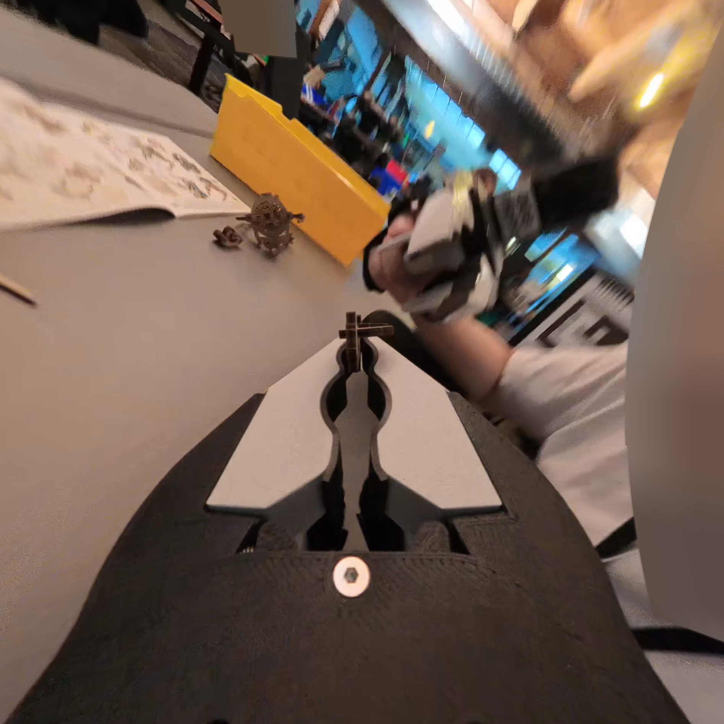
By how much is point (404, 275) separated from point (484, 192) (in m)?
0.096

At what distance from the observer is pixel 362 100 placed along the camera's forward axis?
1.015 metres

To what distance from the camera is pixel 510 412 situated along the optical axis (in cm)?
41.6

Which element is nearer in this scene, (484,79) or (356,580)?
(356,580)

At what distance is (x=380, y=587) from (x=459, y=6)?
6.597 m

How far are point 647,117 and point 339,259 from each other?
19.691 ft

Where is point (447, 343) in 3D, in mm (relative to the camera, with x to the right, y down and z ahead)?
(115, -25, 409)

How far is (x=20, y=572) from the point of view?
3.89 inches

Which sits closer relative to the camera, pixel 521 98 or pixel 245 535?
pixel 245 535

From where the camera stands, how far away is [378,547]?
0.194m

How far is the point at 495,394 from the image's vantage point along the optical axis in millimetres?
426

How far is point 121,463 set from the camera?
136 mm

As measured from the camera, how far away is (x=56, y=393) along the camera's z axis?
0.453 feet

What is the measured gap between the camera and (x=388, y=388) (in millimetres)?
97

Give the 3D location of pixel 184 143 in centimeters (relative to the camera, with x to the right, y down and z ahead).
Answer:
(-24.9, -30.8, 43.5)

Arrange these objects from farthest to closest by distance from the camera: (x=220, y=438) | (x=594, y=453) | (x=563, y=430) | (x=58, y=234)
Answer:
1. (x=563, y=430)
2. (x=594, y=453)
3. (x=58, y=234)
4. (x=220, y=438)

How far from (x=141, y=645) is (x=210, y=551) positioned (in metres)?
0.015

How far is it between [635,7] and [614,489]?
5.500 m

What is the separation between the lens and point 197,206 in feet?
1.089

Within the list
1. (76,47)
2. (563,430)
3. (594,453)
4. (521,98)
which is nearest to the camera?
(594,453)

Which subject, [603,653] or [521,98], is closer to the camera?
[603,653]

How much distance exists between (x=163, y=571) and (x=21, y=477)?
0.108 metres

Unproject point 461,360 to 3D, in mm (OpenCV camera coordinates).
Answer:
(134, -2, 414)
